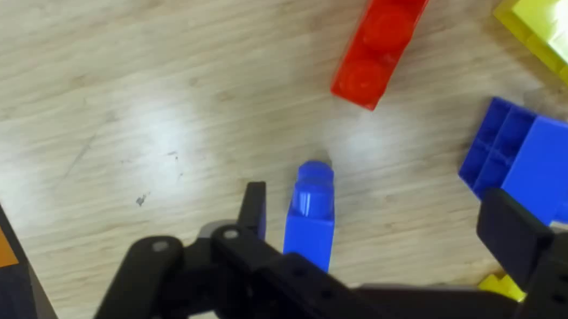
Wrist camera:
- What depth would a depth sensor at the camera report for the blue block seen at (x=310, y=237)? Reply in plain English.
- I'd say 24cm.
- Is distance camera to the spot at (x=217, y=114) smaller than 60cm? (yes/no)
- Yes
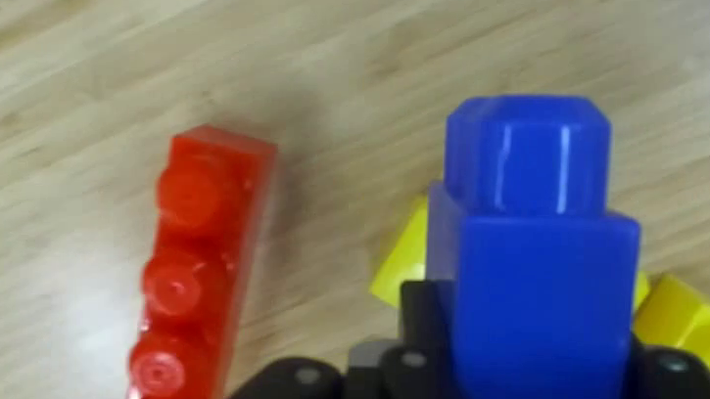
- What depth would a depth sensor at the camera report for the spot at (x=645, y=300)? Reply in plain English.
- I'd say 28cm.
- Is distance camera to the spot at (x=78, y=11) smaller than 50cm? (yes/no)
- Yes
